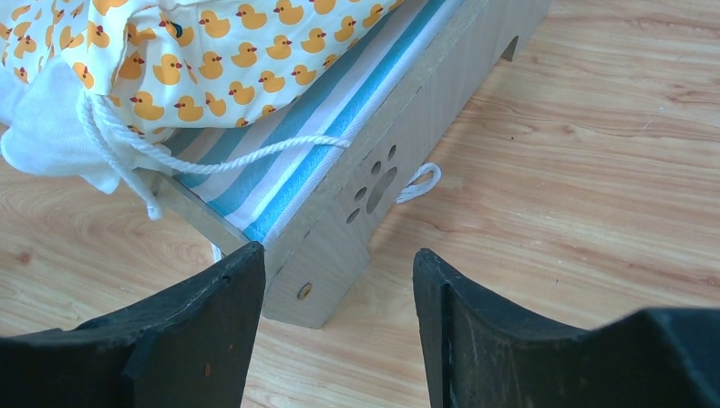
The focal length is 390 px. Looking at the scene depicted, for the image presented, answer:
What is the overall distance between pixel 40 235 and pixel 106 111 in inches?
12.27

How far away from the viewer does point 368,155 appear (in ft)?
0.70

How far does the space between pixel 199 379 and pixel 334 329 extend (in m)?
0.25

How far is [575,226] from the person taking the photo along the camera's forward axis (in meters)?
0.33

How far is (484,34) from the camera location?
0.872 ft

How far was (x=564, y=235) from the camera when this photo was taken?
0.33 metres

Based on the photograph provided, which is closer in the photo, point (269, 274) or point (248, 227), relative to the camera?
point (269, 274)

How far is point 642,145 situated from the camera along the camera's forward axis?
0.34 meters

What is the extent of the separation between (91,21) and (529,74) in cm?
36.1

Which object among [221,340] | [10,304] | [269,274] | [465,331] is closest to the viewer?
[465,331]

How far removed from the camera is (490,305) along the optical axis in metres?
0.09

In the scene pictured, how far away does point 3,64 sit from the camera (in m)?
0.27

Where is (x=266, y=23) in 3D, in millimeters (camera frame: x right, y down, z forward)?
(-55, -106, 228)

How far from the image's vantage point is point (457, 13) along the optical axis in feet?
0.78

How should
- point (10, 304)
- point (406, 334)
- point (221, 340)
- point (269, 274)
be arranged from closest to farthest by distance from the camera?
1. point (221, 340)
2. point (269, 274)
3. point (406, 334)
4. point (10, 304)

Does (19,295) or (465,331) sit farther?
(19,295)

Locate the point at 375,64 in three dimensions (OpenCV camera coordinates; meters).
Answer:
(0.012, -0.106, 0.297)

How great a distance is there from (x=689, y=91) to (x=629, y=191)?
0.12 m

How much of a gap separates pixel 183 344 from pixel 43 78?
19.0cm

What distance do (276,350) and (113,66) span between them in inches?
9.52

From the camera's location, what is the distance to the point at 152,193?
0.26 metres

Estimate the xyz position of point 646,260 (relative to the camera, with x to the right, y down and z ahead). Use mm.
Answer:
(228, 45, 311)

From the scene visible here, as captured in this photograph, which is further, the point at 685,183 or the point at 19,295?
the point at 19,295
